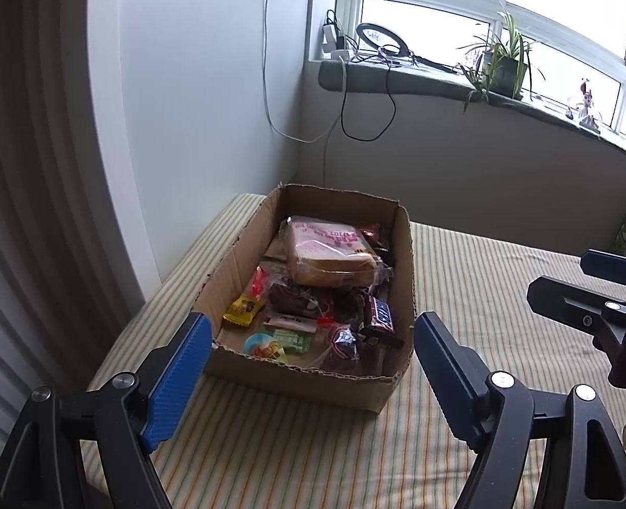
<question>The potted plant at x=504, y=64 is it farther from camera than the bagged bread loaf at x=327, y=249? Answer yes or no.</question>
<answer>yes</answer>
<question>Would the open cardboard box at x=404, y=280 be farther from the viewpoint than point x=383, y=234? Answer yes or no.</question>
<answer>no</answer>
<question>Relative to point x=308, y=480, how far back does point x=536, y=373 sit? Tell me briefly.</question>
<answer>Depth difference is 0.072 metres.</answer>
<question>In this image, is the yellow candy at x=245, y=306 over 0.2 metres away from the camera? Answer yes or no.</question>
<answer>yes</answer>
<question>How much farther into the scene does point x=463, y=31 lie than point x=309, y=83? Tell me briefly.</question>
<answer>Something like 0.361 metres.</answer>
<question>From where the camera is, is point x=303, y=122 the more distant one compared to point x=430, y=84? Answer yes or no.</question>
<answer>yes</answer>
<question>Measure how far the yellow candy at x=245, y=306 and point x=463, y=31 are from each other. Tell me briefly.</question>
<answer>That's roughly 1.540 metres.</answer>
